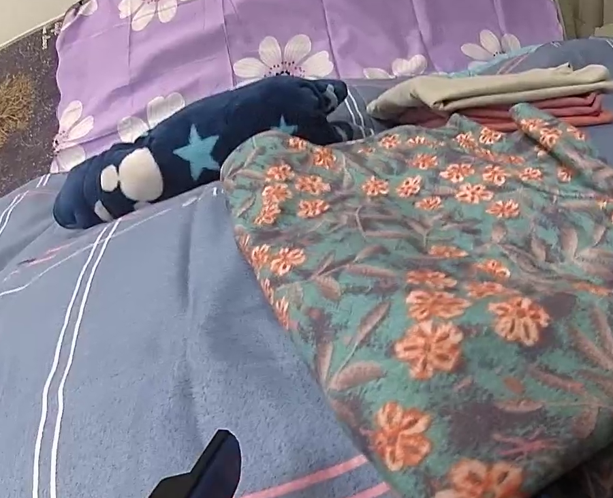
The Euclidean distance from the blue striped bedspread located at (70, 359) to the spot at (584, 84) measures 507 millimetres.
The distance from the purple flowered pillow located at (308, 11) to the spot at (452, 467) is 1093 millimetres.
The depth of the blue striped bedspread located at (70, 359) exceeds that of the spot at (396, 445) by 118 millimetres.
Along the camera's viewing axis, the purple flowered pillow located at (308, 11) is 953 millimetres out.
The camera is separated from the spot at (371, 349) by 126 millimetres.
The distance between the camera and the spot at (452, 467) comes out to 84 millimetres.
